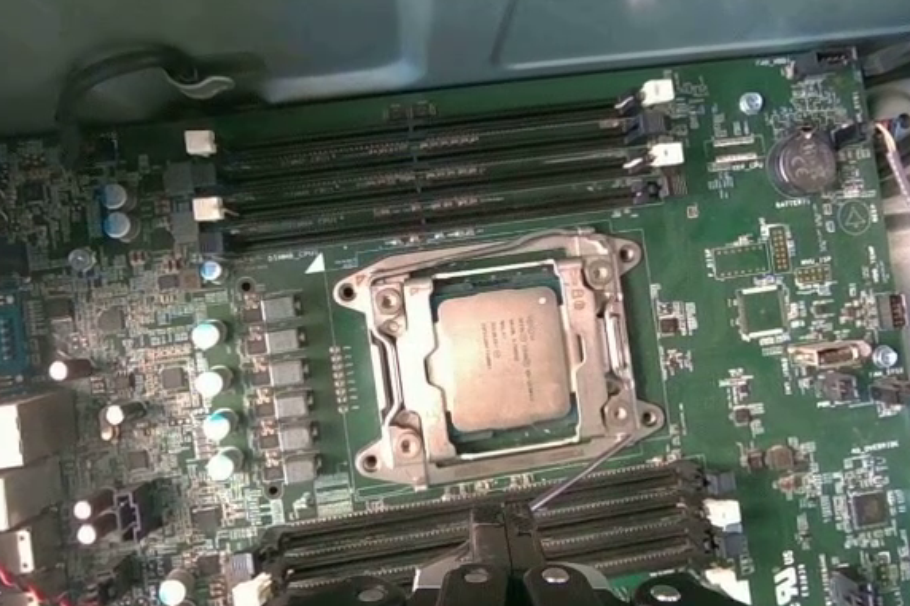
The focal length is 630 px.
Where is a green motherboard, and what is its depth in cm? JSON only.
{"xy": [419, 301], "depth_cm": 20.0}
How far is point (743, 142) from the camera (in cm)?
21.9
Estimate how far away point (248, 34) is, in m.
0.165
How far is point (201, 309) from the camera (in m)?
0.202
